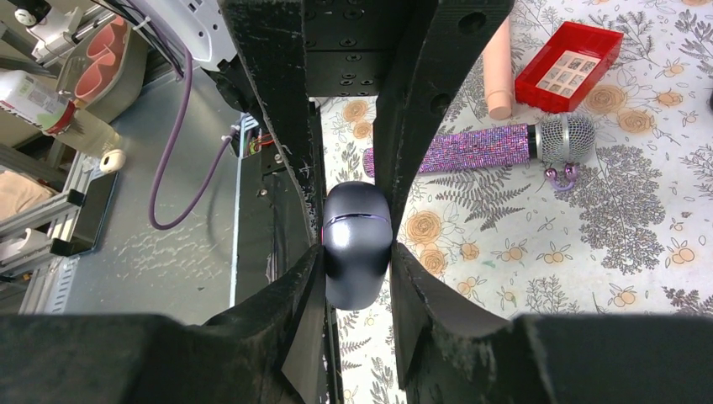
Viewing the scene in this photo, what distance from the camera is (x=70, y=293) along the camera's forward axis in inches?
23.42

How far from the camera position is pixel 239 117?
62.6 cm

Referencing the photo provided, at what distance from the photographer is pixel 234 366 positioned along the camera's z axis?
0.05 meters

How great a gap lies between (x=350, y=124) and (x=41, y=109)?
0.56 metres

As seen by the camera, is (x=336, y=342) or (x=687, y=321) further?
(x=336, y=342)

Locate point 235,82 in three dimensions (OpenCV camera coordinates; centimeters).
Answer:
(-15.3, -15.3, 44.6)

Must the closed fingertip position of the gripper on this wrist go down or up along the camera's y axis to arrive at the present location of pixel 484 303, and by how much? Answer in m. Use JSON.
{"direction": "down", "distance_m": 0.074}

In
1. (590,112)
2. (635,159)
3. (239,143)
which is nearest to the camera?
(635,159)

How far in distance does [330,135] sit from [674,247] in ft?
1.32

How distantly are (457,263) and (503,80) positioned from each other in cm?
21.8

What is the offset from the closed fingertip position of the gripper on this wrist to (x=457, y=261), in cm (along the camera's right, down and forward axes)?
(10.1, 3.8, 22.4)

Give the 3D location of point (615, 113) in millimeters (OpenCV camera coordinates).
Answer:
(268, -98, 378)

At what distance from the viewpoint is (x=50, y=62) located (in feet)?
3.81

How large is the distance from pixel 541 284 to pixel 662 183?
14.5 cm

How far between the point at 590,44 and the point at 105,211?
0.79 metres

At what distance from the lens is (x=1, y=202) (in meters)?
1.11

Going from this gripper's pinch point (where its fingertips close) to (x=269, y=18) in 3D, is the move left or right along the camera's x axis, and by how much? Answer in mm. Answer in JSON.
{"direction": "left", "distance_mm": 23}

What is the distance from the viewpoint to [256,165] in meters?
0.55

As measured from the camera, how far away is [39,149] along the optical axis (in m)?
2.48

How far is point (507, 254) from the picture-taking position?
0.36m

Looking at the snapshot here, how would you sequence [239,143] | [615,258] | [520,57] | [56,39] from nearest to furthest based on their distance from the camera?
[615,258], [520,57], [239,143], [56,39]

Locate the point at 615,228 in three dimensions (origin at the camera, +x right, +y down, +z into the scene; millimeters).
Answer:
(235, 20, 330)

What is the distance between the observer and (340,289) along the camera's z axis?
0.14 m

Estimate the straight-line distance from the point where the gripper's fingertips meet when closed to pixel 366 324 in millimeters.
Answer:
256

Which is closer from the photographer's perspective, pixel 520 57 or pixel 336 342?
pixel 336 342

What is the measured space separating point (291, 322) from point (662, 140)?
419 mm

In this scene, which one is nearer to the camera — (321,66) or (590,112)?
(321,66)
